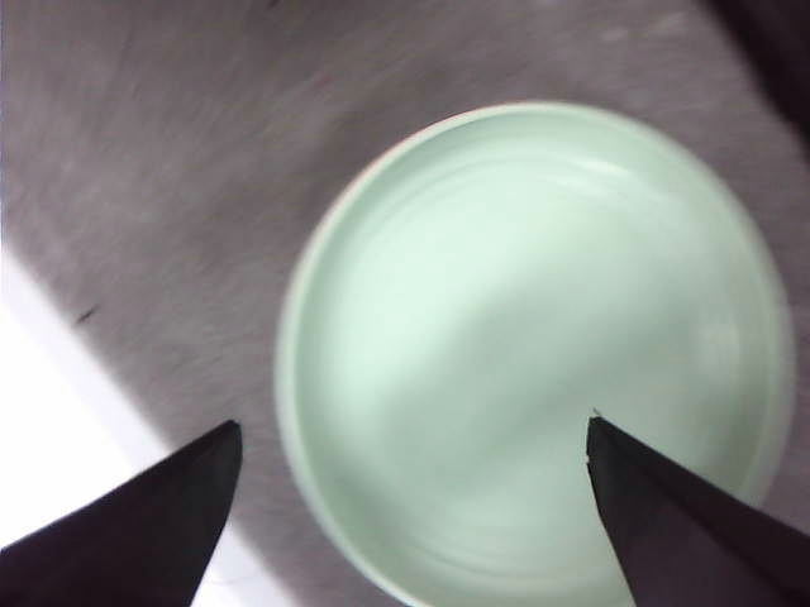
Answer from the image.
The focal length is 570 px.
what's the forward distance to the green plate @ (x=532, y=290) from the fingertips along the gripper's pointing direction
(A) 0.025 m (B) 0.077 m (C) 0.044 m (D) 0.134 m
D
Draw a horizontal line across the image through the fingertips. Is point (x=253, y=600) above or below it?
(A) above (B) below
B
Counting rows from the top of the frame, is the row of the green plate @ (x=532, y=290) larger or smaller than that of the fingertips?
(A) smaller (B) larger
A
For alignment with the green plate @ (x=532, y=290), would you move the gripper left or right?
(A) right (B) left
A
